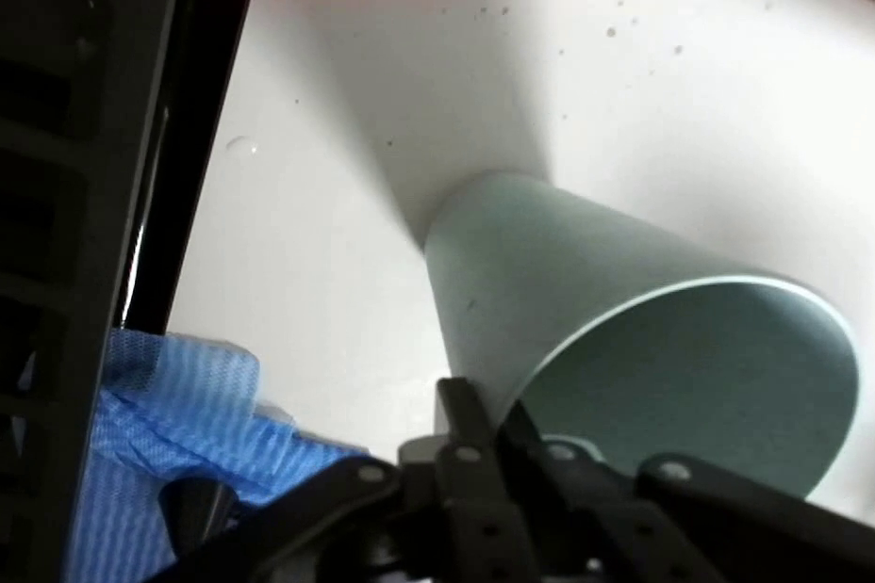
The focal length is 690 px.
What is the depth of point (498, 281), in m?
0.187
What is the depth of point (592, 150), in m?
0.251
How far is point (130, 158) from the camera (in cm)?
21.2
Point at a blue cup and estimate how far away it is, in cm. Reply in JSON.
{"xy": [572, 268], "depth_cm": 16.5}
